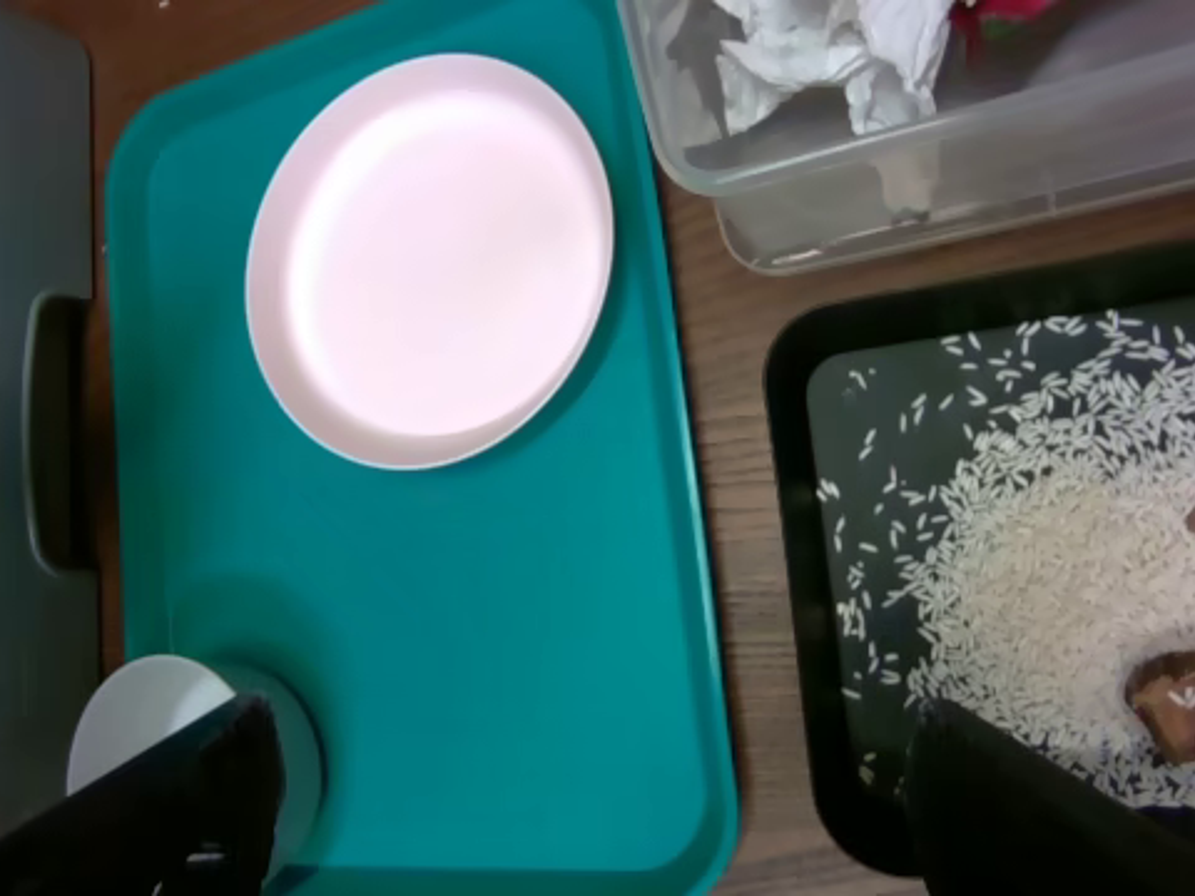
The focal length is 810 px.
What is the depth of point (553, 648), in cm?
34.0
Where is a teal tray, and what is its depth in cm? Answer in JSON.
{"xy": [474, 598], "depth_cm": 35.5}
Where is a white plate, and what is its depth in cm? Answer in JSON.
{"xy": [434, 225], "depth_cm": 37.2}
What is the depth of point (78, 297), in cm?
45.0
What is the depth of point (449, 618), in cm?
35.8
